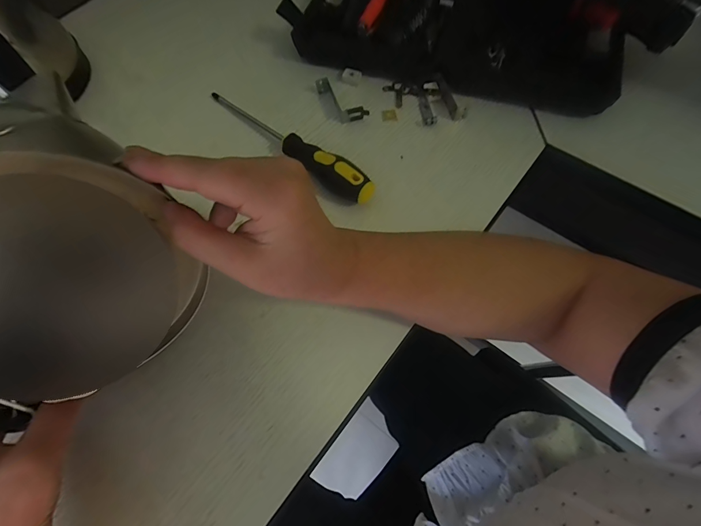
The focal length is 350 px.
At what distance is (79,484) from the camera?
249 millimetres

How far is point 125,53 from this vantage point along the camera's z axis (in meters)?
0.444

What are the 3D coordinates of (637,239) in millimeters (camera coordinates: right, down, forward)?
(312, -26, 384)

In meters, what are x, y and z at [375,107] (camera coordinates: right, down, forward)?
(0.026, -0.167, 0.381)

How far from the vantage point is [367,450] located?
0.750 m

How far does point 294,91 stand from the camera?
1.294 ft

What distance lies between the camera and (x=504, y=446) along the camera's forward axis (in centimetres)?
41.6

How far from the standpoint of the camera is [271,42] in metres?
0.435

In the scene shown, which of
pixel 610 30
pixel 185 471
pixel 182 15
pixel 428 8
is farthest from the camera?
pixel 182 15

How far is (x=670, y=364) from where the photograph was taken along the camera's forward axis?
0.666 feet

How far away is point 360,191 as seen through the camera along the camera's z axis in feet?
1.011

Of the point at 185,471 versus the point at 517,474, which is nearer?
the point at 185,471

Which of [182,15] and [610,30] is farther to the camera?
[182,15]

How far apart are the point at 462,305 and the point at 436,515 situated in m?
0.319

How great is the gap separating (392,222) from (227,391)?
0.199 meters

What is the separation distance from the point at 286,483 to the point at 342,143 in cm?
30.2

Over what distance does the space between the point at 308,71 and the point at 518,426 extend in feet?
1.594

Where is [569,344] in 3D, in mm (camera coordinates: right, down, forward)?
(156, 58, 252)

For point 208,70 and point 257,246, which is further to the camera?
point 208,70

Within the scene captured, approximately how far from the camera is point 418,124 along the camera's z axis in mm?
366

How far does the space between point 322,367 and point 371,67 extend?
0.328m

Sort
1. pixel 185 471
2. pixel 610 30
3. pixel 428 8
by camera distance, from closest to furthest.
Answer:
pixel 185 471 → pixel 610 30 → pixel 428 8
